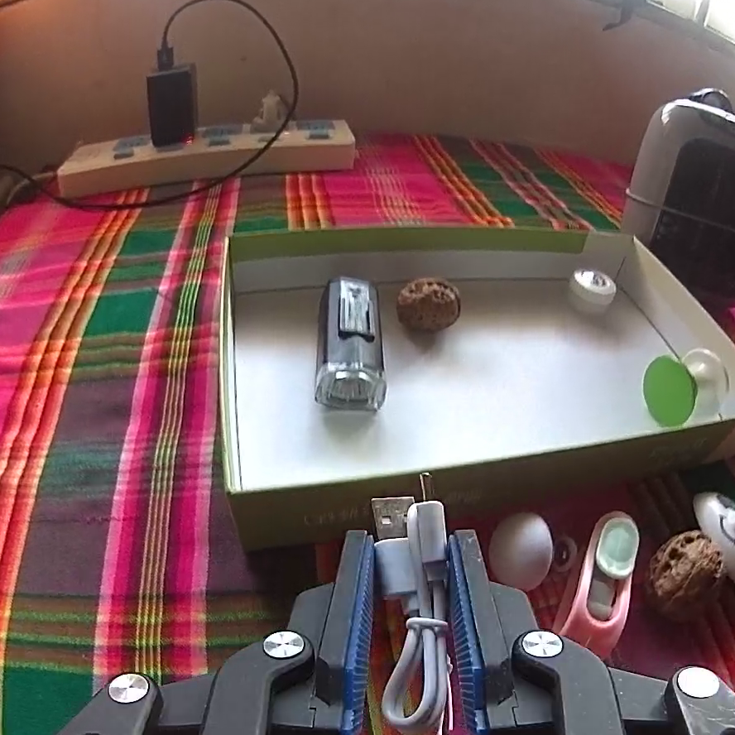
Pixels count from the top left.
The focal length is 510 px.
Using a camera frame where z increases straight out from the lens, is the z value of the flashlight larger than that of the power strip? No
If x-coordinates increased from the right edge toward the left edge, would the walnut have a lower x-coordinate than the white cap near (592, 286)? No
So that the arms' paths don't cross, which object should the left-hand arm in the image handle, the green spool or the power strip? The power strip
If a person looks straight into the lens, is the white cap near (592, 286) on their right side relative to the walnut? No
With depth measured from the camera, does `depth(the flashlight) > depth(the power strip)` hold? No
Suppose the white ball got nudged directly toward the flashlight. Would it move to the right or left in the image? Left
